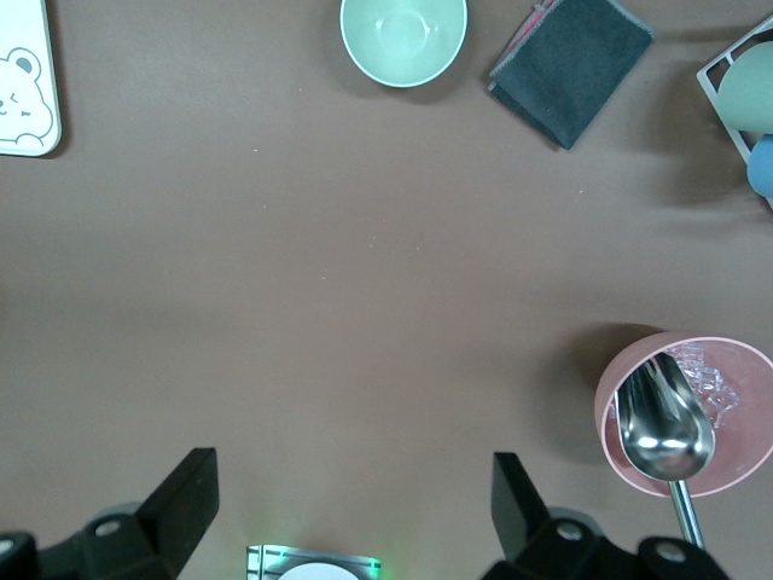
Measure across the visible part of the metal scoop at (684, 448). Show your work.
Actual size ~ 8.7 cm
Endpoints: (643, 472), (713, 432)
Size in the image = sqrt((713 - 643)**2 + (472 - 432)**2) = 81 px
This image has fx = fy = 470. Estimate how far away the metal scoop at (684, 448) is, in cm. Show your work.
Depth = focal length * actual size / size in the image = 470 * 8.7 / 81 = 50.5 cm
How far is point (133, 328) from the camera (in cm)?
58.9
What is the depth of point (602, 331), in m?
0.575
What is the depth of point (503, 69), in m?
0.475
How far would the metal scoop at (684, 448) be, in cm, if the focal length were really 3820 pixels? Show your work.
Depth = focal length * actual size / size in the image = 3820 * 8.7 / 81 = 410.3 cm
